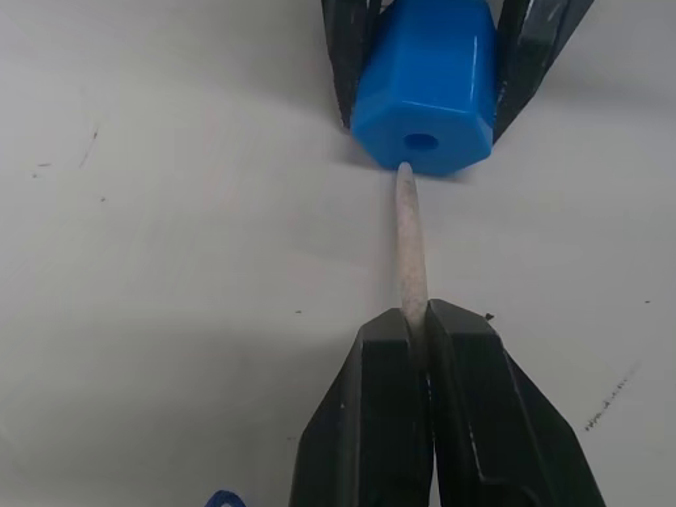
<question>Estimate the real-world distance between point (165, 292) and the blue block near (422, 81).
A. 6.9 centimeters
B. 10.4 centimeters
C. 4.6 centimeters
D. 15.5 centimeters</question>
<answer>A</answer>
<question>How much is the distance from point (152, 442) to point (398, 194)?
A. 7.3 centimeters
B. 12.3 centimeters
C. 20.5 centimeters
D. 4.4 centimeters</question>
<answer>A</answer>
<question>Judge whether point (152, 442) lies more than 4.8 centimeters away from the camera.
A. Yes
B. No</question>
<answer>A</answer>
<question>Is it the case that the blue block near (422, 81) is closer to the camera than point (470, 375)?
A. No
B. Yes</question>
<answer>A</answer>
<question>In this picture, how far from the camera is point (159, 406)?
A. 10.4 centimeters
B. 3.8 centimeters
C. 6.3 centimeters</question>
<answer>A</answer>
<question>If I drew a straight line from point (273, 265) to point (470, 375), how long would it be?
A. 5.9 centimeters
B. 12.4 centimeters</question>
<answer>A</answer>
